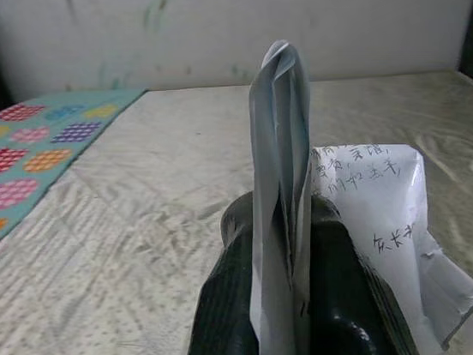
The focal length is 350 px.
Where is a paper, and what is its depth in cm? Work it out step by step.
Location: (367, 214)
Edges: (350, 145), (464, 322)
Apparent span = √((464 - 350)² + (322 - 145)²) = 211 px
Real span ≈ 6.5 cm
Depth = focal length · real span / apparent span = 350 · 6.5 / 211 = 10.8 cm
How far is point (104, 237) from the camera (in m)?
0.675
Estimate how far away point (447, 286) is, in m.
0.110
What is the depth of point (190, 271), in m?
0.581
